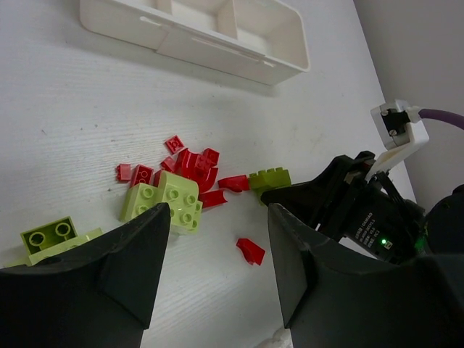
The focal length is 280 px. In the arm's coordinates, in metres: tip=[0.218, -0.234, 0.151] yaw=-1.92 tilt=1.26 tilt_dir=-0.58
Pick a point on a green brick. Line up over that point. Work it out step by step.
Green brick: pixel (40, 238)
Going straight down, the gripper lands at: (137, 233)
Gap right in the picture ≈ -0.077 m
Gap up in the picture ≈ -0.011 m
Picture right, in the arm's axes = (cos(yaw), sin(yaw)) = (cos(-1.92), sin(-1.92)) = (-0.342, -0.940)
Picture up, in the arm's axes = (-sin(yaw), cos(yaw)) = (0.940, -0.342)
Move = gap right × picture right + gap up × picture up = -0.077 × (-0.342, -0.940) + (-0.011) × (0.940, -0.342) = (0.016, 0.076) m
Goal = tip + move = (0.218, -0.234) + (0.016, 0.076) = (0.234, -0.158) m
Distance to move = √(0.016² + 0.076²) = 0.078 m
Lined up before the move (within 0.02 m)? 0.078 ≥ 0.02, so no
